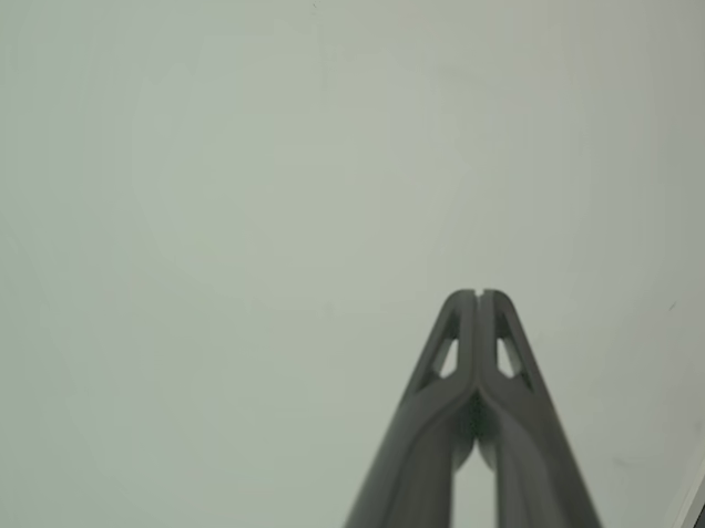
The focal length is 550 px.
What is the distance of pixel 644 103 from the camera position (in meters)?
0.486

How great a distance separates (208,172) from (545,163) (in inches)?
13.61

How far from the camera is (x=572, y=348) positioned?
0.630 m

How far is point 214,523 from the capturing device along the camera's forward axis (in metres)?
0.865

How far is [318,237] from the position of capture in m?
0.614

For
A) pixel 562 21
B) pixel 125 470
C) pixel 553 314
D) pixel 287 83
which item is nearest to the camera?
pixel 562 21

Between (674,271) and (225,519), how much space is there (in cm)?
73.4

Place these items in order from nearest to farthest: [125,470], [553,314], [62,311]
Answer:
[553,314] < [62,311] < [125,470]

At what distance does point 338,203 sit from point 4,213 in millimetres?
350

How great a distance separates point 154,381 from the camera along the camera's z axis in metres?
0.743

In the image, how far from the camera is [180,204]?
2.034 ft

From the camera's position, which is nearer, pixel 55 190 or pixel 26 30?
pixel 26 30

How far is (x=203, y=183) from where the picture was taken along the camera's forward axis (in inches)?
23.81

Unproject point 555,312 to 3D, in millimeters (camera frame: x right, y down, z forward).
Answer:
(239, 58, 610)

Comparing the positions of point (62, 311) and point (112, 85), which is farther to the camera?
point (62, 311)

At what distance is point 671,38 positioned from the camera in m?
0.455

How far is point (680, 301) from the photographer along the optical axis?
0.577m

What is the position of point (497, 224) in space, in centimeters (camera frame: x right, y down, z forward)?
(15.4, -4.4, 57.1)

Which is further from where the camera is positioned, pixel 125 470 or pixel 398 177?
pixel 125 470

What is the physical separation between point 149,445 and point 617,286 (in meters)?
0.655

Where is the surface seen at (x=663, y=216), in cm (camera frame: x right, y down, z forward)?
(33.7, -5.4, 53.4)

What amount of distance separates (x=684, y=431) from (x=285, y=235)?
23.42 inches

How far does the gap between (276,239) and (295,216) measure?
3.6cm
